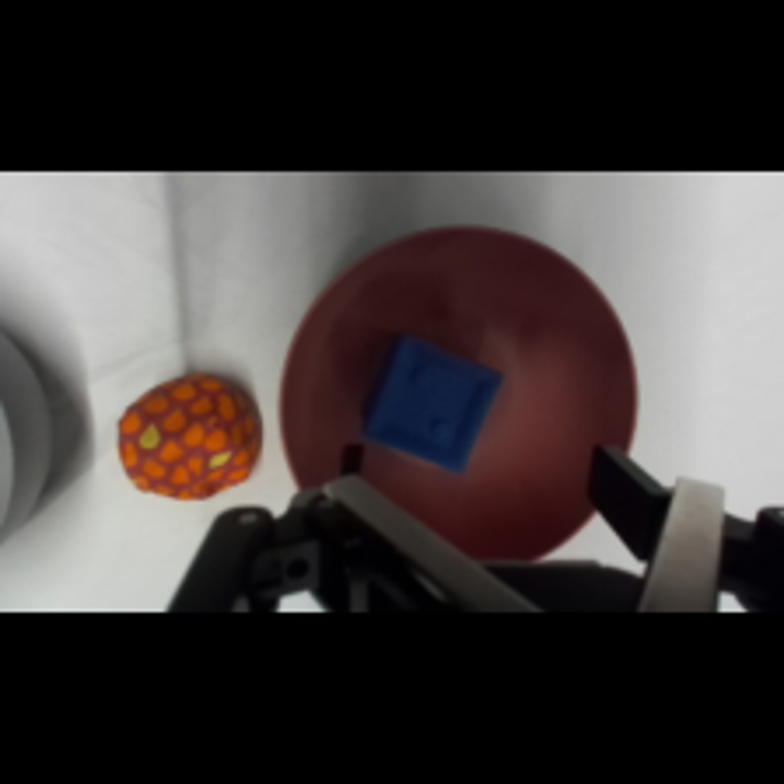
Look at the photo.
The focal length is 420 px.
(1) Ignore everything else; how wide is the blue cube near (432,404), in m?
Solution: 0.057
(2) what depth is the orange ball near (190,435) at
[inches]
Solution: 8.0
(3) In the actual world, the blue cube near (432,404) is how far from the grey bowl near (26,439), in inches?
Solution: 7.9
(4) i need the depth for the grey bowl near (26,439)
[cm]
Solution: 20.7
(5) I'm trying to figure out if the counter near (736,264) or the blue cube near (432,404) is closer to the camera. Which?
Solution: blue cube
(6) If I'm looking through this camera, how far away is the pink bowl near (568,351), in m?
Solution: 0.230
